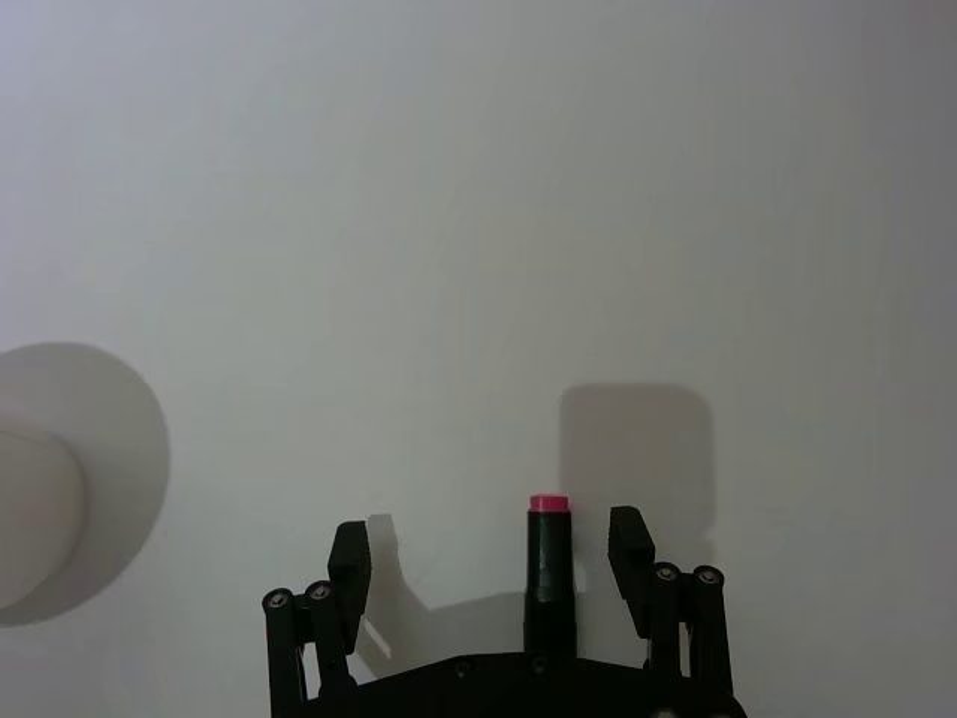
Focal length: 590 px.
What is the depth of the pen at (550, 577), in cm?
19.2
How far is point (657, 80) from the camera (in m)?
0.256
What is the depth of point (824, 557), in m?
0.203
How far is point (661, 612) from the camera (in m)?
0.138
